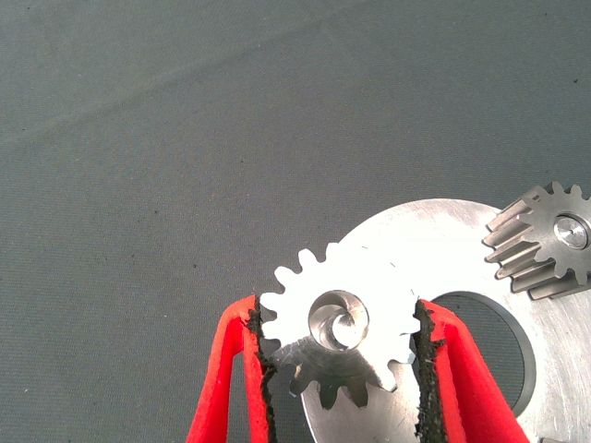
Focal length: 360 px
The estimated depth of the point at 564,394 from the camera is 0.13 meters.
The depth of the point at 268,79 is 0.19 meters.
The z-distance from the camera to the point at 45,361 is 0.14 meters.
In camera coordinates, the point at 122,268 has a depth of 0.15 meters.
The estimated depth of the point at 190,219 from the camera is 0.16 meters.
